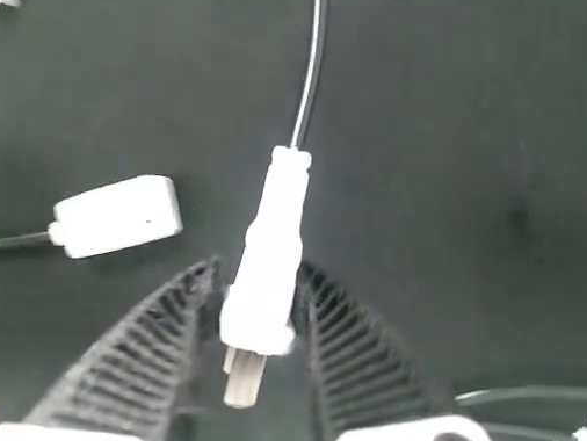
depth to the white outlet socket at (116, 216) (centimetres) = 24
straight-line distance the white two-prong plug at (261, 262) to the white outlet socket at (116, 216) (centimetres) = 14
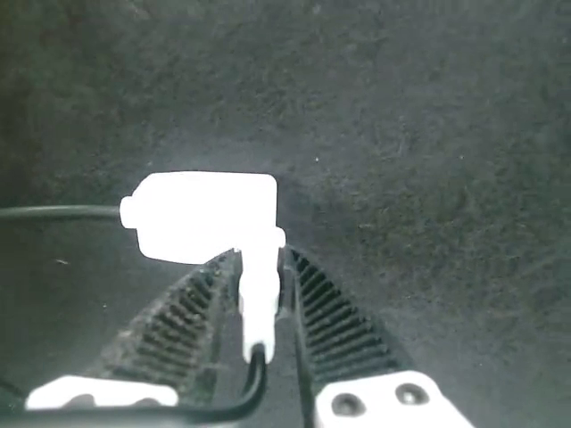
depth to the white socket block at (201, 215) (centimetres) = 14
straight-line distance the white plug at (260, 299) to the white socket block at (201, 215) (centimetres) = 4
